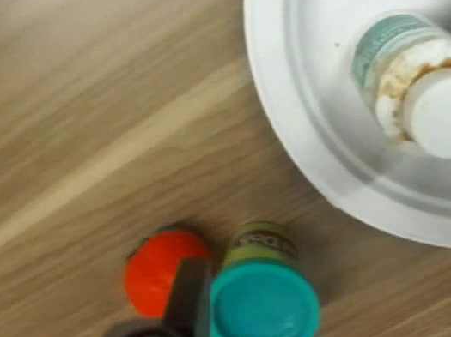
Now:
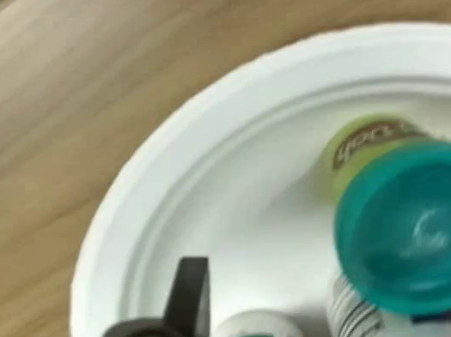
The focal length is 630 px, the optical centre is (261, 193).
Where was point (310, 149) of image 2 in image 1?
out of view
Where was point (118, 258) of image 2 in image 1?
out of view
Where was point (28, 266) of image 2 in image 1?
out of view
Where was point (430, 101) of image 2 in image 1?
out of view
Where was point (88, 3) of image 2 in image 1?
out of view
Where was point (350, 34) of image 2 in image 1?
out of view
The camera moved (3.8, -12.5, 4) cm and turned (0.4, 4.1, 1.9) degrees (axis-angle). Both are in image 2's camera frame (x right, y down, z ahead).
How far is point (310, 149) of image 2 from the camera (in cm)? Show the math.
In image 1: out of view, so can't triangulate
Depth by eye ≈ 21.4 cm
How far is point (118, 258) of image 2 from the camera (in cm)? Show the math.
In image 1: out of view, so can't triangulate
Depth by eye ≈ 20.6 cm
